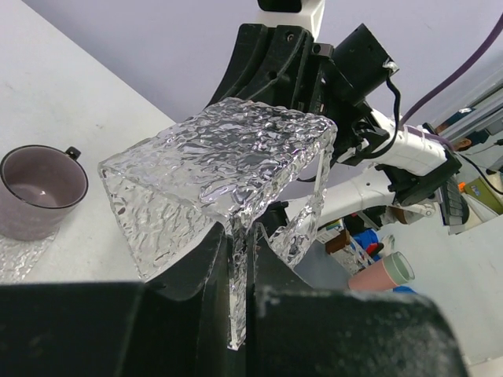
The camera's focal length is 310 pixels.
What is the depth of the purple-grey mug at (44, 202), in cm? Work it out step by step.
Physical size ≈ 11.2 cm
Opposite edges: (44, 146), (44, 237)
Apparent size = 237 - 146 = 91 px
Depth = focal length * physical size / apparent size = 310 * 11.2 / 91 = 38.2 cm
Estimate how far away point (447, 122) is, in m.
0.78
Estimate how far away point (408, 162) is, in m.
0.47
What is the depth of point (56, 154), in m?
0.38
